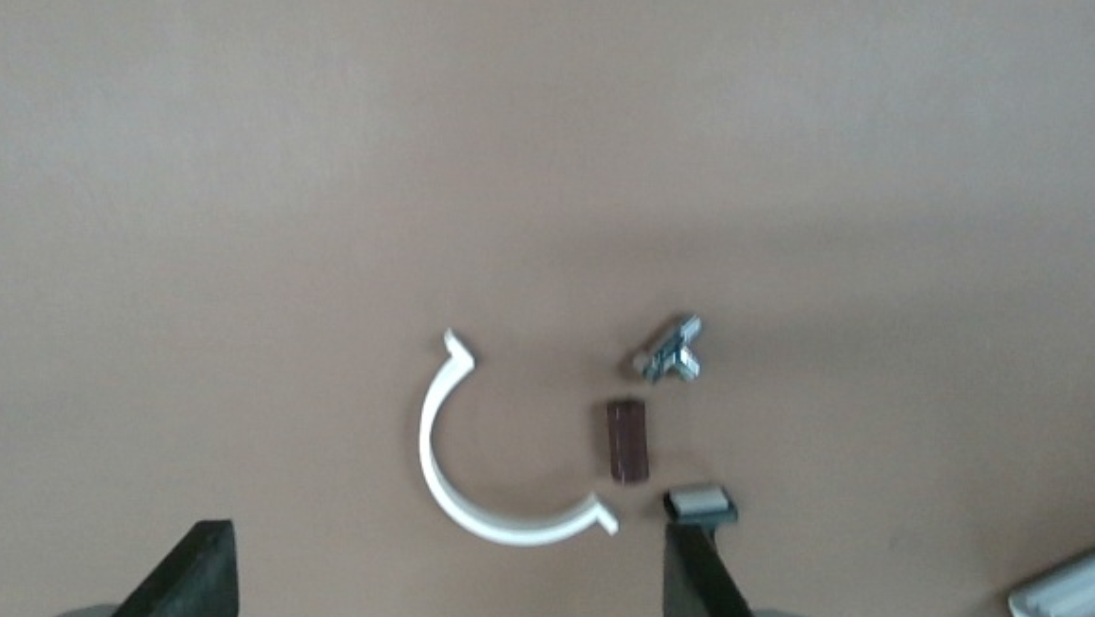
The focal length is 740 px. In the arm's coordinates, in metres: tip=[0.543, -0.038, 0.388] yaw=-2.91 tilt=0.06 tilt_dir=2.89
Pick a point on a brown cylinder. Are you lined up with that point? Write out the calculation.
Brown cylinder: at (626, 413)
Going straight down, the gripper lands at: (453, 310)
Gap right in the image ≈ 0.128 m
Gap up in the image ≈ -0.079 m
Image right, in the arm's axes = (cos(yaw), sin(yaw)) = (cos(-2.91), sin(-2.91)) = (-0.973, -0.230)
Image up, in the arm's axes = (-sin(yaw), cos(yaw)) = (0.230, -0.973)
Move = gap right × image right + gap up × image up = 0.128 × (-0.973, -0.230) + (-0.079) × (0.230, -0.973) = (-0.143, 0.047) m
Goal = tip + move = (0.543, -0.038) + (-0.143, 0.047) = (0.400, 0.009) m
Length of the move = √((-0.143)² + 0.047²) = 0.151 m
Lined up (within 0.02 m)? 0.151 ≥ 0.02, so no
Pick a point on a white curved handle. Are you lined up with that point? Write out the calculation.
White curved handle: at (509, 530)
Going straight down, the gripper lands at: (453, 310)
Gap right in the image ≈ 0.039 m
Gap up in the image ≈ -0.170 m
Image right, in the arm's axes = (cos(yaw), sin(yaw)) = (cos(-2.91), sin(-2.91)) = (-0.973, -0.230)
Image up, in the arm's axes = (-sin(yaw), cos(yaw)) = (0.230, -0.973)
Move = gap right × image right + gap up × image up = 0.039 × (-0.973, -0.230) + (-0.170) × (0.230, -0.973) = (-0.077, 0.156) m
Goal = tip + move = (0.543, -0.038) + (-0.077, 0.156) = (0.466, 0.118) m
Length of the move = √((-0.077)² + 0.156²) = 0.174 m
Lined up (within 0.02 m)? 0.174 ≥ 0.02, so no
